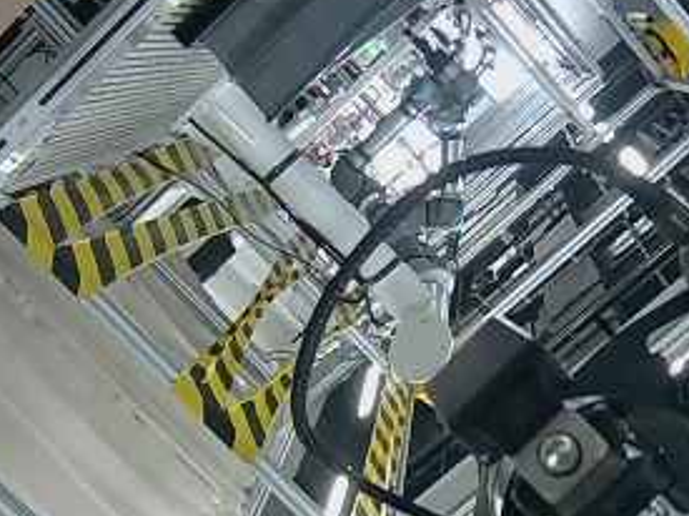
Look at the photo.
Q: depth of point (x=3, y=494)
No need to be exact.
A: About 57 inches.
Q: Report the depth value at point (x=607, y=444). No need to be exact.
A: About 10 inches.
Q: Give the depth of point (x=459, y=379) relative to the camera. No need to be exact.
A: About 11 inches.
Q: Tell me whether point (x=139, y=13) is closer to the camera than point (x=675, y=379). Return a boolean.
A: False
Q: Which has the larger distance to the camera, point (x=347, y=41) or point (x=457, y=374)?
A: Point (x=347, y=41).
